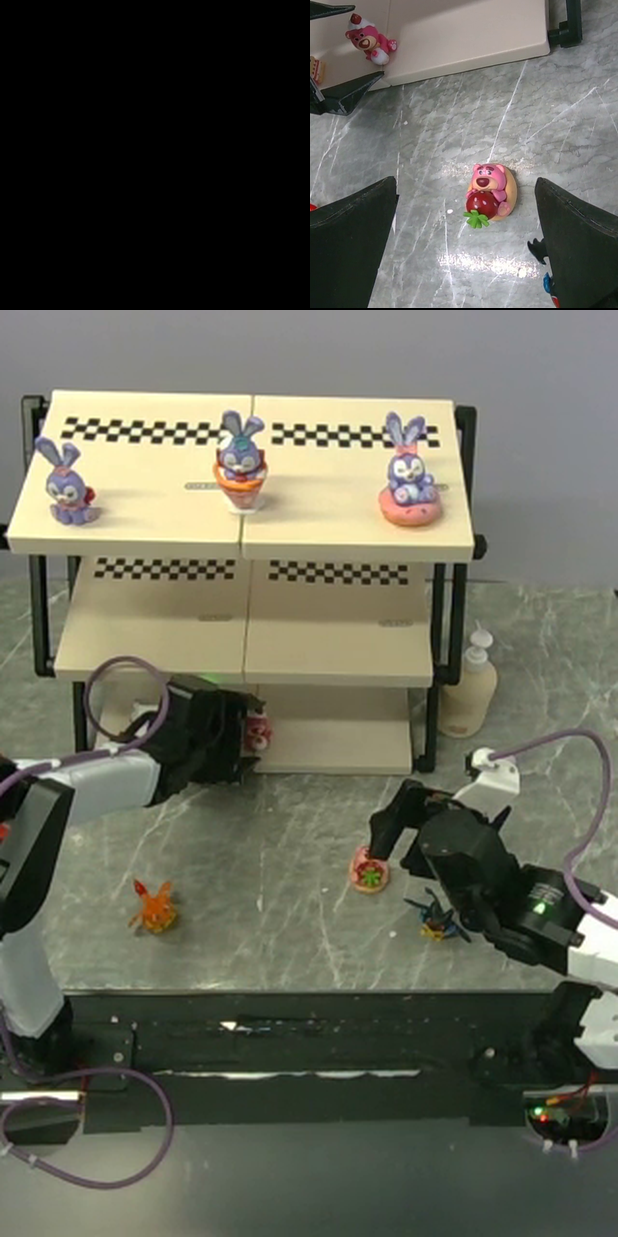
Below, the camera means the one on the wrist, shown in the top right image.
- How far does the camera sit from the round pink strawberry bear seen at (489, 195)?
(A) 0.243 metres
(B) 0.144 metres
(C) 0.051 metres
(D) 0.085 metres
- A
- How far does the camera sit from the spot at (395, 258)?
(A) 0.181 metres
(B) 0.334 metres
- B
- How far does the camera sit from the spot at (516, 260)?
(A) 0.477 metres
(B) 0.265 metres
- B
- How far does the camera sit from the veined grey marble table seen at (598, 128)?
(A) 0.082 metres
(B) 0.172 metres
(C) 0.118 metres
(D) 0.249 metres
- D
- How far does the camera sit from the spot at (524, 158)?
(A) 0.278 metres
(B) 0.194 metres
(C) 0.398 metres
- A
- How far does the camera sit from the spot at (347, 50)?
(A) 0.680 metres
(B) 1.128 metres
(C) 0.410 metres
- C
